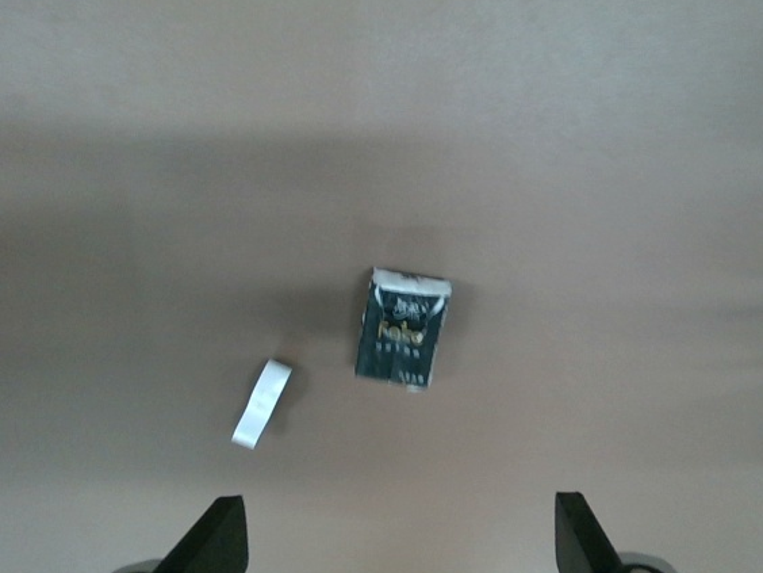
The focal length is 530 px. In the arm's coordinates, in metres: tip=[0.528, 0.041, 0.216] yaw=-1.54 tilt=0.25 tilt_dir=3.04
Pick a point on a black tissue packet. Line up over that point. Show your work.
Black tissue packet: pixel (407, 304)
Going straight down, the gripper lands at: (425, 302)
Error right in the picture ~ -0.012 m
Error up in the picture ~ -0.001 m
Picture right, in the arm's axes = (cos(yaw), sin(yaw)) = (cos(-1.54), sin(-1.54)) = (0.031, -1.000)
Picture up, in the arm's axes = (-sin(yaw), cos(yaw)) = (1.000, 0.031)
Move = error right * picture right + error up * picture up = -0.012 * (0.031, -1.000) + (-0.001) * (1.000, 0.031) = (-0.001, 0.012) m
New position = tip + move = (0.528, 0.041) + (-0.001, 0.012) = (0.527, 0.053) m
Distance to move = sqrt((-0.001)**2 + 0.012**2) = 0.012 m
Already lined up (within 0.02 m)? 0.012 < 0.02, so yes
